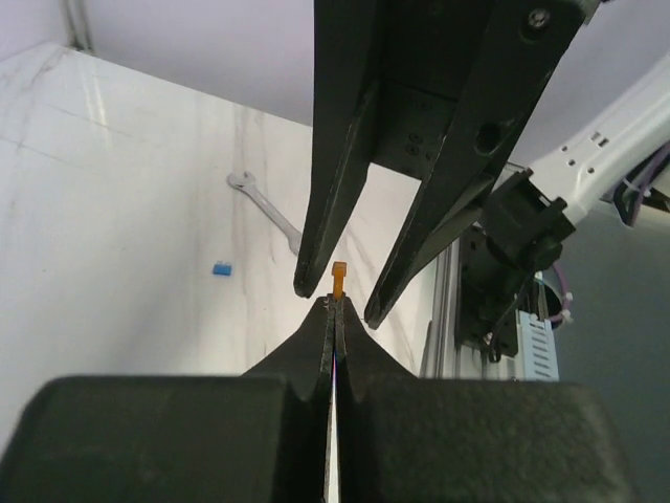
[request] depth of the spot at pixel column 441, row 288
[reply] 48.5 cm
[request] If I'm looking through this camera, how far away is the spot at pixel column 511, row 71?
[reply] 12.2 cm
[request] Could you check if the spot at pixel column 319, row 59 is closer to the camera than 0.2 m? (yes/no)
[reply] yes
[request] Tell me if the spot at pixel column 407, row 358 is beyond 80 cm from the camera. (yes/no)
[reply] no
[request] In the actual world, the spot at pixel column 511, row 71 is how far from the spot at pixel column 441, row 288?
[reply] 38.3 cm
